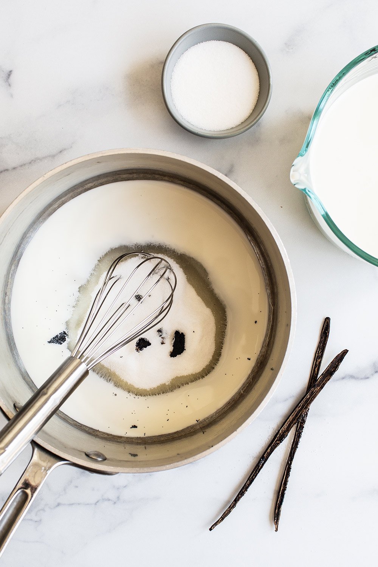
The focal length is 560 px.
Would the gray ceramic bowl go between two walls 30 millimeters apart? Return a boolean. False
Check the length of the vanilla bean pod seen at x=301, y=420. 154 millimeters
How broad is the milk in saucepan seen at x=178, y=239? 173 millimeters
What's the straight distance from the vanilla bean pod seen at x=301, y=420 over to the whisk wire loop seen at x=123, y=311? 147 millimeters
